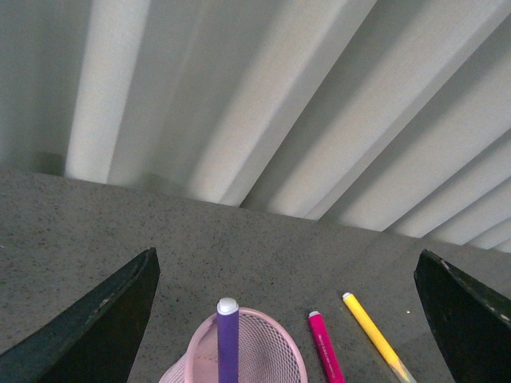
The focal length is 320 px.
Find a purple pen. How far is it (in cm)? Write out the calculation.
Location: (227, 309)
Endpoints: (218, 340), (238, 340)
Apparent size = 238 - 218 = 20 px
Physical size ≈ 1.3 cm
Distance = focal length * physical size / apparent size = 320 * 1.3 / 20 = 20.8 cm
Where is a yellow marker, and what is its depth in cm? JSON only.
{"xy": [355, 307], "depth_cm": 44.1}
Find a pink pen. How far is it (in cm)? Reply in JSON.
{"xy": [325, 349], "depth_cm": 36.3}
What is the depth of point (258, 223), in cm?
48.6
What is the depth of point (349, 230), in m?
0.60
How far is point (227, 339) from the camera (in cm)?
20.8
